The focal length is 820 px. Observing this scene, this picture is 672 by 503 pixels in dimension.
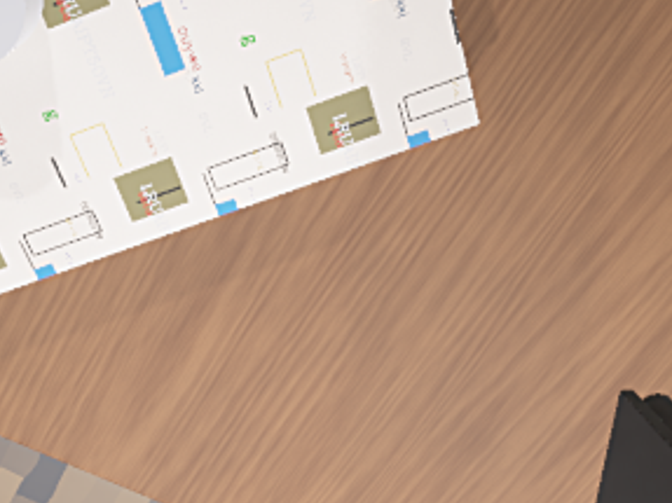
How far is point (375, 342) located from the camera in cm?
31.8

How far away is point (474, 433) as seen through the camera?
0.341 meters

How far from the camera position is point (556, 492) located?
359 mm

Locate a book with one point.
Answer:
(45, 148)

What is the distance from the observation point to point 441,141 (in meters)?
0.292

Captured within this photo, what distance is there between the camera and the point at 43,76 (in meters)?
0.241

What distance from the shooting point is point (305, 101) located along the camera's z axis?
0.844 ft

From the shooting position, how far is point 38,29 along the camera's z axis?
236 millimetres

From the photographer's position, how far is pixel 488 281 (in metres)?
0.316
